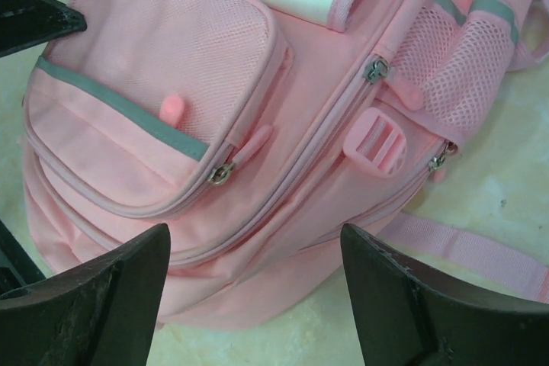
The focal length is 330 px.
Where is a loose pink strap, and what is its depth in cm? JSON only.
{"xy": [476, 252], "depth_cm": 23.0}
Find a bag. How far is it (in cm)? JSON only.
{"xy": [170, 76], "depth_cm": 20.2}
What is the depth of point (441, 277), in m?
0.091
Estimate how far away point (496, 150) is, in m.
0.240
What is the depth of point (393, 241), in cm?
25.2
